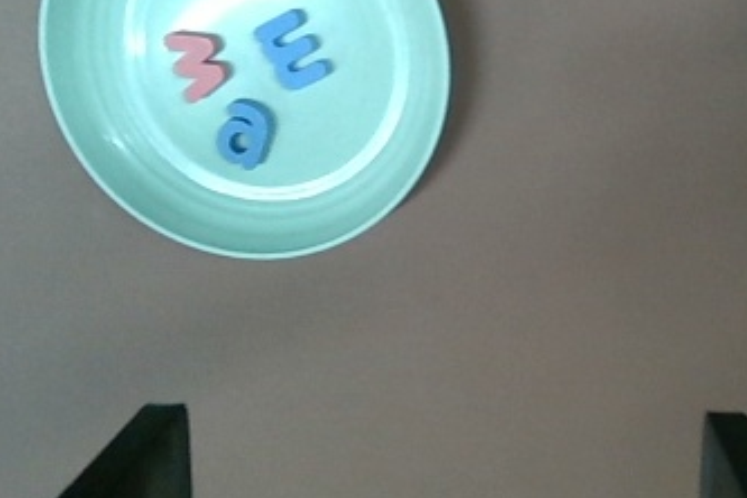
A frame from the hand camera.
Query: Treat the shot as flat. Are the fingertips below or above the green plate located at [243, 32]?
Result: In the shot, the fingertips are below the green plate located at [243, 32].
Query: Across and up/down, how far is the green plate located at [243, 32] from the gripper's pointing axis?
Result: It's 4.7in left and 3.3in up in the gripper's frame.
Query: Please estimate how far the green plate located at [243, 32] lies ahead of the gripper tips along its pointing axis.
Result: 10.9in or so.
